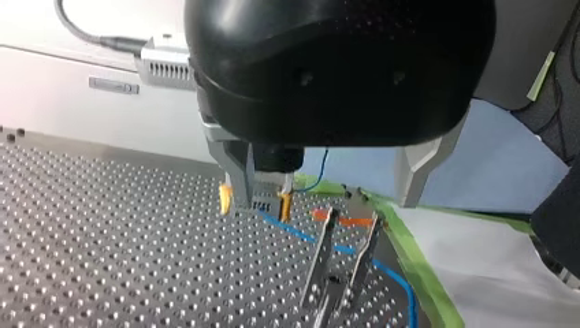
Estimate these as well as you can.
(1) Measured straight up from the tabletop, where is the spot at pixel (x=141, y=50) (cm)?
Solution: 20.8
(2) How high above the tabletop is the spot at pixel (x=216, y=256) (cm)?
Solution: 0.0
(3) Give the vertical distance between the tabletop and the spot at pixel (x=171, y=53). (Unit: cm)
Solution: 21.1
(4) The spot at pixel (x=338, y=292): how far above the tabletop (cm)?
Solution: 11.9
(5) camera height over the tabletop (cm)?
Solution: 25.0
